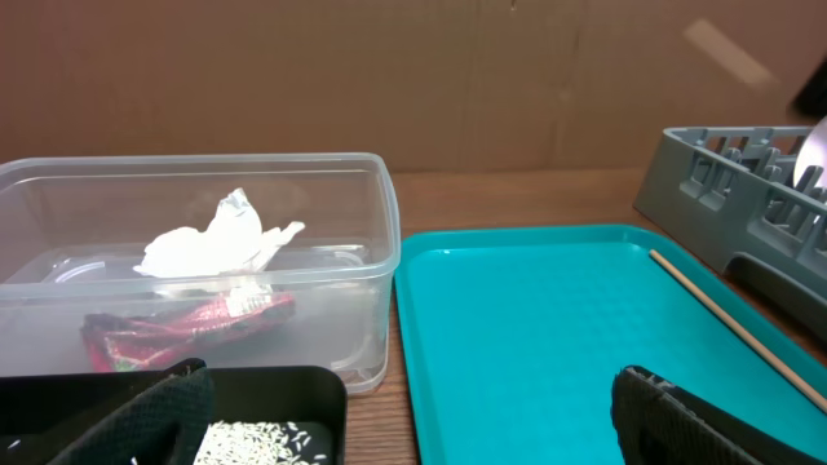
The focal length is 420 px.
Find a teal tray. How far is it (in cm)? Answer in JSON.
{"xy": [540, 308], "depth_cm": 37.3}
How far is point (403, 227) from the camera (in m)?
0.49
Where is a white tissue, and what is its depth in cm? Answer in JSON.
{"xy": [230, 249], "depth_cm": 34.3}
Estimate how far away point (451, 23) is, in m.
0.53
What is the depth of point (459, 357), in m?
0.32
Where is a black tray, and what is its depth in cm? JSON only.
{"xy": [297, 394], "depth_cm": 25.5}
